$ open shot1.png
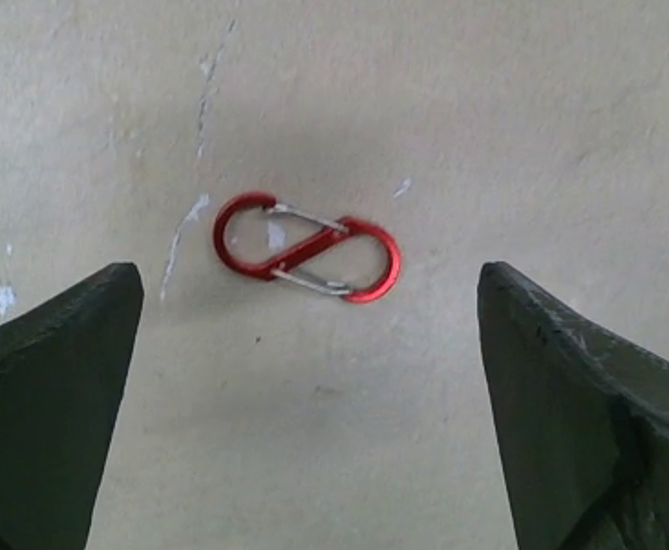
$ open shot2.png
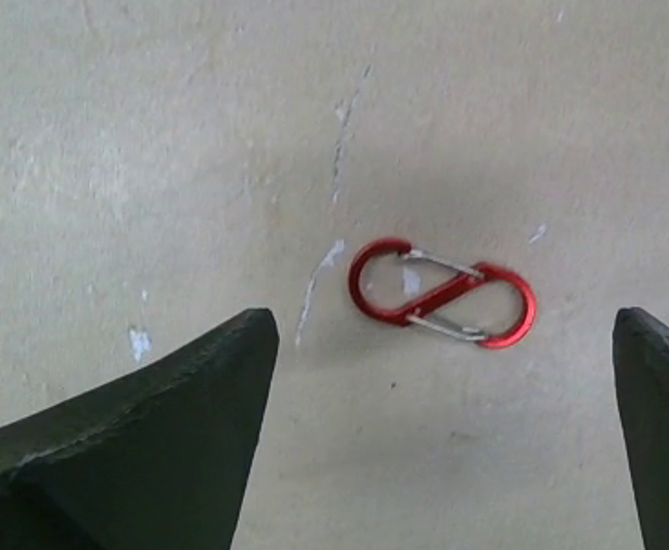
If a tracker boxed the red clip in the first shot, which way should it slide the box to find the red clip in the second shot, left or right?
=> right
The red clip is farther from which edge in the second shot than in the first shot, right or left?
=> left
